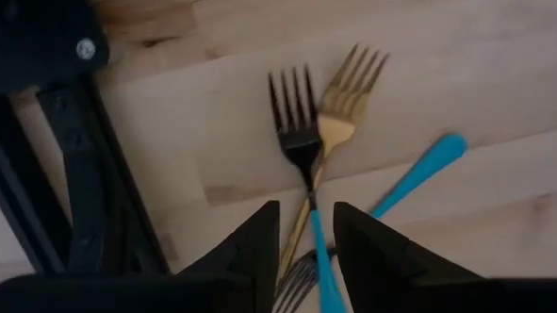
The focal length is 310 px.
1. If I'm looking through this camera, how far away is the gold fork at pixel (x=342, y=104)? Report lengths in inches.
It's 7.8 in away.
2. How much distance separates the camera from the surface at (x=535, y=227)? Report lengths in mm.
About 238 mm.
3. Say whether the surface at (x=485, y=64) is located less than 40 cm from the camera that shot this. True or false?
true
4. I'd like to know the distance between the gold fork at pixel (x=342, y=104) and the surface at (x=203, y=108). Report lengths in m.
Looks like 0.090 m.
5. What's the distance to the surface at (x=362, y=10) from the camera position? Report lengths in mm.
The depth is 183 mm.
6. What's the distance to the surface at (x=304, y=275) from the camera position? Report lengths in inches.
I'd say 9.4 in.
